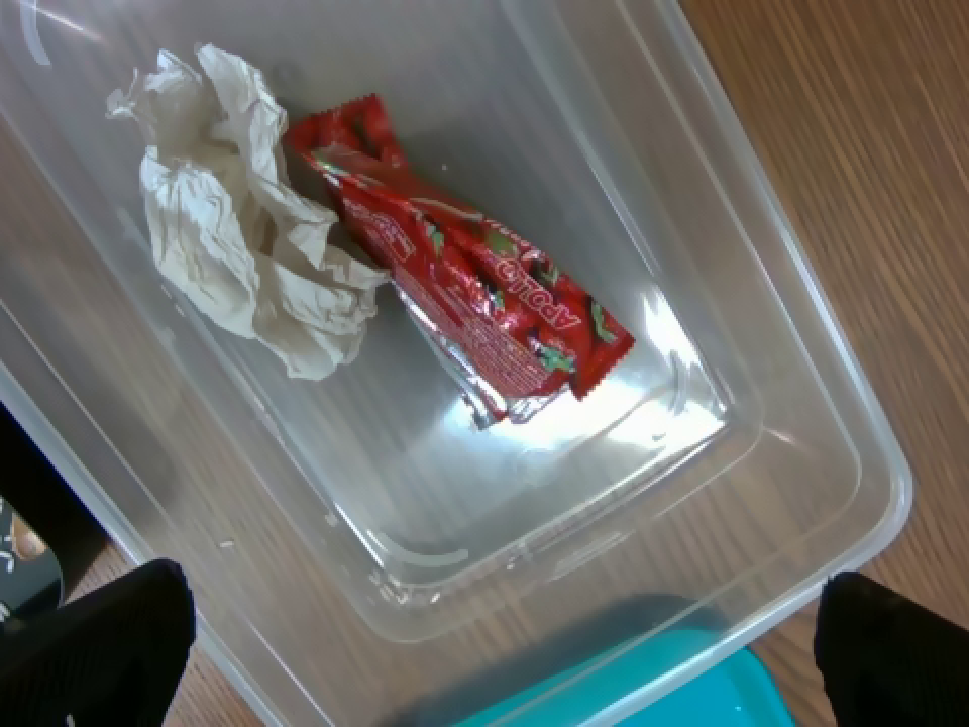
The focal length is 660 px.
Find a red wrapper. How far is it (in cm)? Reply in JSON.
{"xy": [529, 342], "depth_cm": 22.5}
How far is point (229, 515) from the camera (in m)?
0.278
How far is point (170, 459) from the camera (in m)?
0.272
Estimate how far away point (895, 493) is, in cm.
29.0
